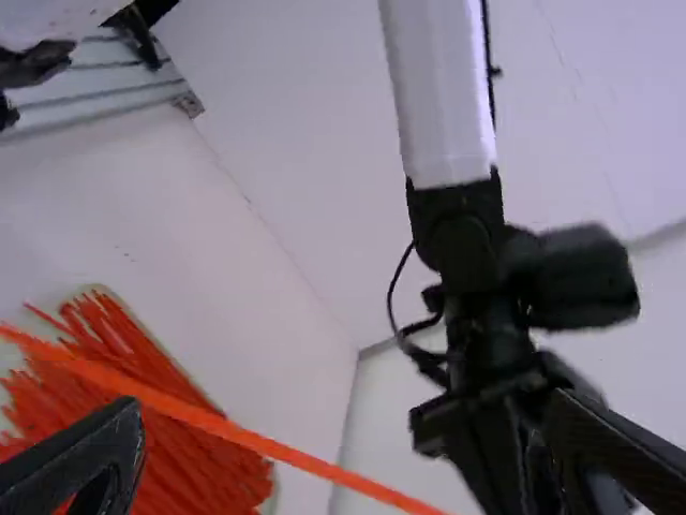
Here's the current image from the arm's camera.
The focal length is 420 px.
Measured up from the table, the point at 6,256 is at 0.0 in.
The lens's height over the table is 16.4 in.
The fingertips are 14.5 in off the table.
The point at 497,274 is 15.7 in above the table.
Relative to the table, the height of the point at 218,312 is 0.0 in.
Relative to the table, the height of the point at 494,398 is 14.7 in.
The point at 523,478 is 14.7 in above the table.
